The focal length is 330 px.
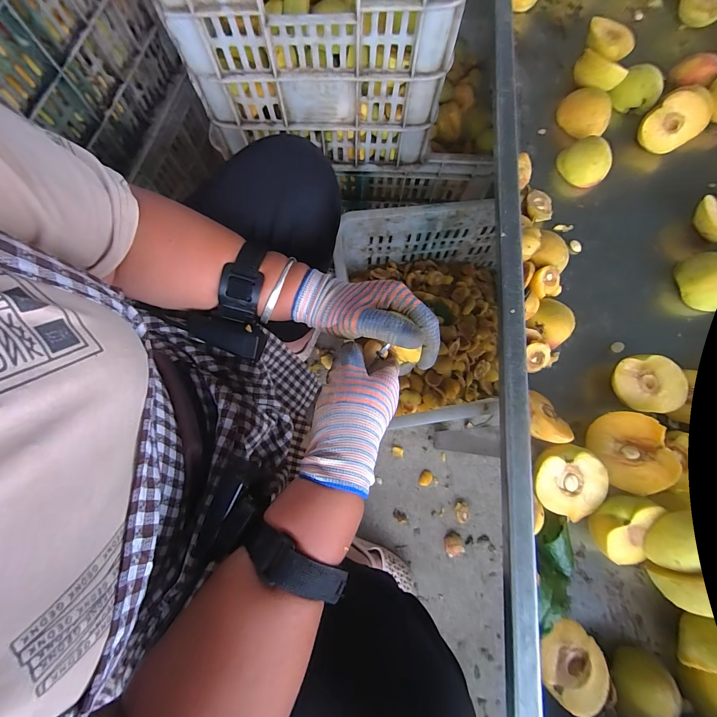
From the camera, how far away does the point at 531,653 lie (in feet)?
0.85

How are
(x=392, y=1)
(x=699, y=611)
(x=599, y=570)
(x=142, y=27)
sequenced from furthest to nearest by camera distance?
(x=142, y=27) → (x=392, y=1) → (x=599, y=570) → (x=699, y=611)

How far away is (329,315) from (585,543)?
340 mm

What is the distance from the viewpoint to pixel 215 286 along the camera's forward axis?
308mm

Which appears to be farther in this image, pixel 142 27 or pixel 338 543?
pixel 142 27

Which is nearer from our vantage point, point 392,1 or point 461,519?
point 392,1

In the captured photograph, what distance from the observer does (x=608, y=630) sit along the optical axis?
1.016 ft

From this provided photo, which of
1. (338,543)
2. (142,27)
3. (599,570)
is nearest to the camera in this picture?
(338,543)

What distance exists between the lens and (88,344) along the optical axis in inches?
6.92

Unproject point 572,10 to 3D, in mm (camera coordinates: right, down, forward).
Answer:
(322, -525, 505)

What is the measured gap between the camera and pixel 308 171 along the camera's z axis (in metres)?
0.39

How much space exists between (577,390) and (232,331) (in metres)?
0.37

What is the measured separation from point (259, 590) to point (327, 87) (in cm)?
56.1

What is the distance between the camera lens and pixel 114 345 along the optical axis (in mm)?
191

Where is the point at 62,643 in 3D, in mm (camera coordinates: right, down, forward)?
(-125, 120, 141)

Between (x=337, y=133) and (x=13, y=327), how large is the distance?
51.7 centimetres

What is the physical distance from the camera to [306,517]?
0.722 feet

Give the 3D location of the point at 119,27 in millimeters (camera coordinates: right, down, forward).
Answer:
(-353, -488, 494)

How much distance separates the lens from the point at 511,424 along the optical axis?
0.30 m

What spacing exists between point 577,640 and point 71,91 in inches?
33.73

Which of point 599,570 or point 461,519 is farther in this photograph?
point 461,519

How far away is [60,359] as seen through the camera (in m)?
0.16

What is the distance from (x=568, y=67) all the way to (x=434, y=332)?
0.48 m
